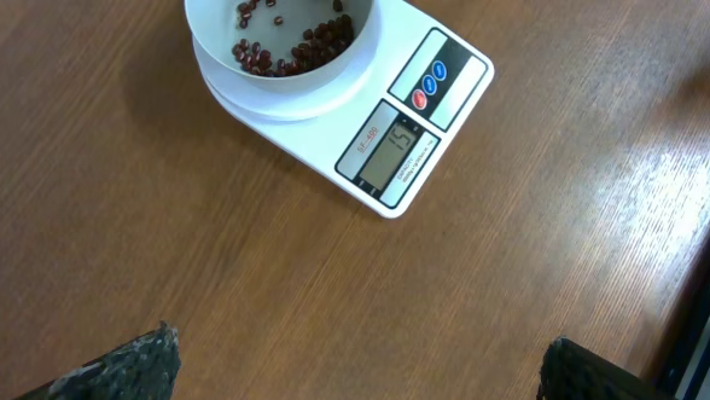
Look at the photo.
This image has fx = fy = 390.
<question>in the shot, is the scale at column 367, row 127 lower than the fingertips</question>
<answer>no</answer>
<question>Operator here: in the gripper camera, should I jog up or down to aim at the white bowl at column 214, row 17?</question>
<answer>up</answer>
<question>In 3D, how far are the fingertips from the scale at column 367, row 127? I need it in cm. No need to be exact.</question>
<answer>23 centimetres</answer>
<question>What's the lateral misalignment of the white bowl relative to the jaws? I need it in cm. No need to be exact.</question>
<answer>left: 10 centimetres</answer>
